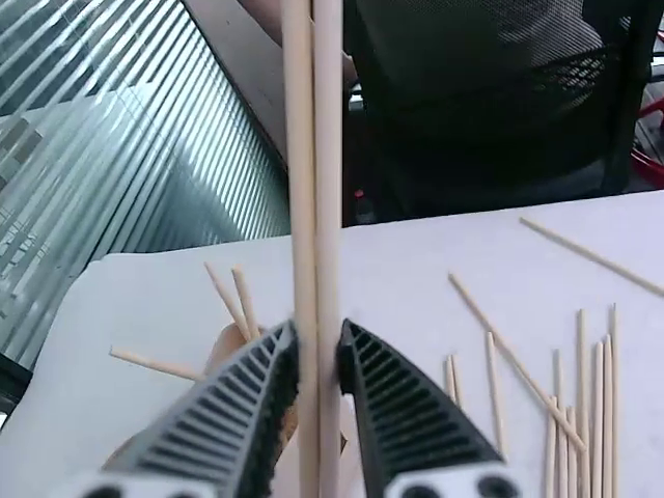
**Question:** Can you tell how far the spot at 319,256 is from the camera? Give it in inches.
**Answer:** The camera is 4.9in from the spot at 319,256.

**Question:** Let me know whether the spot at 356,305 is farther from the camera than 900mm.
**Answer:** No

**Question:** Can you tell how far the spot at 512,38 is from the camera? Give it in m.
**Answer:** The depth is 0.559m.

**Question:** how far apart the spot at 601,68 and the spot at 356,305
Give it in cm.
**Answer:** The distance is about 45.6cm.

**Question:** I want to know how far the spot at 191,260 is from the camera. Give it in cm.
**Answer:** 56.2cm.

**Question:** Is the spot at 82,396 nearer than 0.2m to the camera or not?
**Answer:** No

